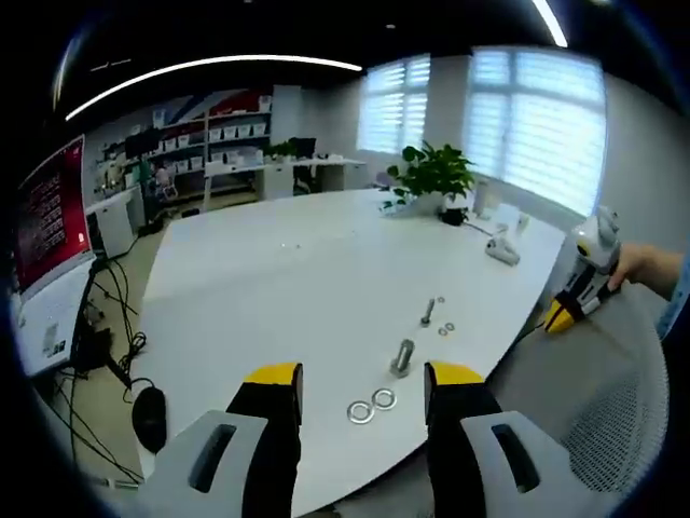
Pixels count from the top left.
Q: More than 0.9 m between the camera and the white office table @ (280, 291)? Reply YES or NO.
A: NO
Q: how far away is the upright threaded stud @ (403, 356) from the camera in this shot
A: about 0.31 m
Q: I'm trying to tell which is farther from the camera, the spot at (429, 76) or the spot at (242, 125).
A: the spot at (242, 125)
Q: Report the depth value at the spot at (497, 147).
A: about 2.00 m
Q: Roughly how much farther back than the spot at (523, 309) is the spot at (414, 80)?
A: about 2.25 m
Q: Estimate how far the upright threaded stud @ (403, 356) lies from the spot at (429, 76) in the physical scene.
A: about 3.72 m
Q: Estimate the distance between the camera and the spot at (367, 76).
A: about 3.59 m
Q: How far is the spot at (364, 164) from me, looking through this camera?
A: about 3.56 m
